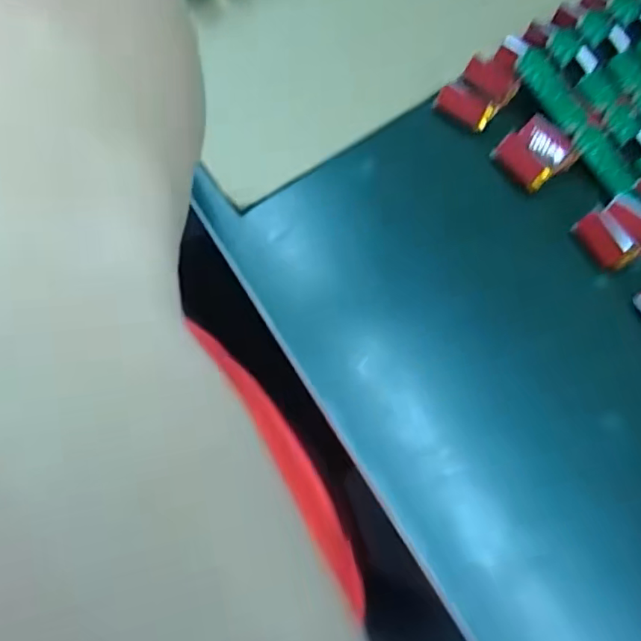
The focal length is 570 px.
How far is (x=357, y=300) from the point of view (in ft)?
1.037

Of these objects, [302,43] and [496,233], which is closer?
[496,233]

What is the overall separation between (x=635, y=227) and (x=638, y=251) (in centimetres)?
1.5

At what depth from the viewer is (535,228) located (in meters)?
0.292

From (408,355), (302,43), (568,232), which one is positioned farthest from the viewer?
(302,43)

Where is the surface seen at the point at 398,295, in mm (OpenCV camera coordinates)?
(43, -14, 312)

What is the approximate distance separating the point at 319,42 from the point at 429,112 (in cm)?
13.2

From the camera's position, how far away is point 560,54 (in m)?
0.296

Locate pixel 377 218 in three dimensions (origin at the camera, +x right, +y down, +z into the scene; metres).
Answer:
(0.030, -0.054, 0.300)

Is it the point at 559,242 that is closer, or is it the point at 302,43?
the point at 559,242

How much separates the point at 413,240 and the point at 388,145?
2.02 inches

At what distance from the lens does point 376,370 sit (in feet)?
1.060

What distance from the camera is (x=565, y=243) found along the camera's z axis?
286 millimetres

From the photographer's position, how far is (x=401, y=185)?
0.297 metres

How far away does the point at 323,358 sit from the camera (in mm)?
325

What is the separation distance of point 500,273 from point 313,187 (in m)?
0.107

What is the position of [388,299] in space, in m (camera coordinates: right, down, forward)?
(0.037, -0.011, 0.313)

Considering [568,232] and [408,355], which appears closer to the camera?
[568,232]

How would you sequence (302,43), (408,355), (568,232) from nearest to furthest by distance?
(568,232) < (408,355) < (302,43)

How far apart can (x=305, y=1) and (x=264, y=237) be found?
16.8cm

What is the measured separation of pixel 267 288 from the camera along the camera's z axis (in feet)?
1.032

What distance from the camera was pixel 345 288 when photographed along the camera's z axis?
0.314 metres

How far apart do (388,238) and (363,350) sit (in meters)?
0.064
